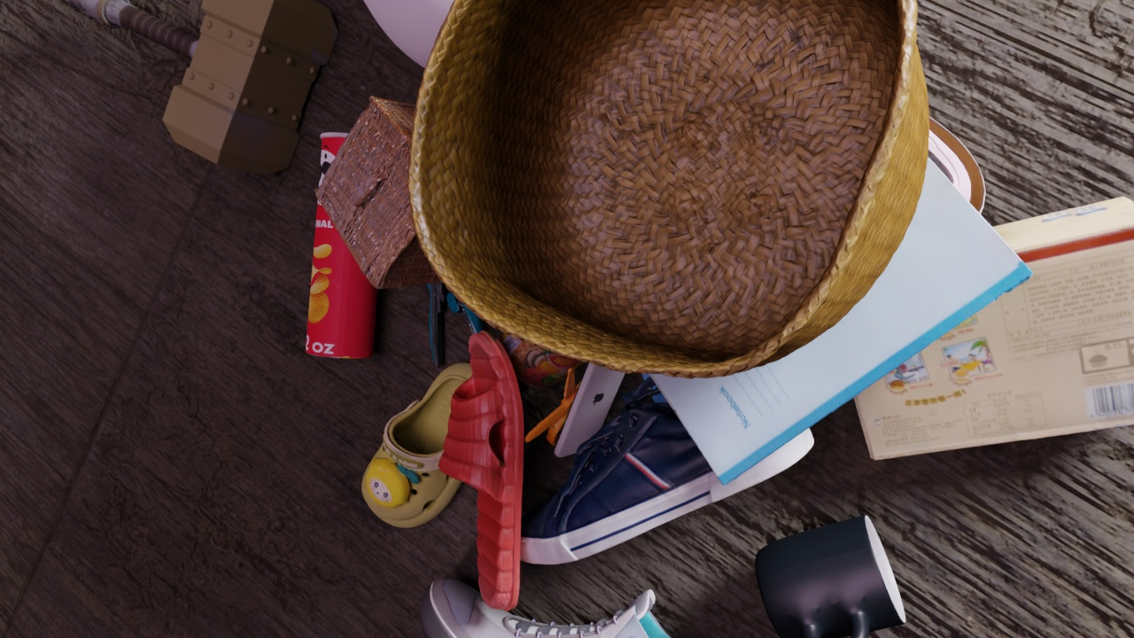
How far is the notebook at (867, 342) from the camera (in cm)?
59.0
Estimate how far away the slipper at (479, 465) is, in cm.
72.0
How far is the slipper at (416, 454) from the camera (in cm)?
79.4
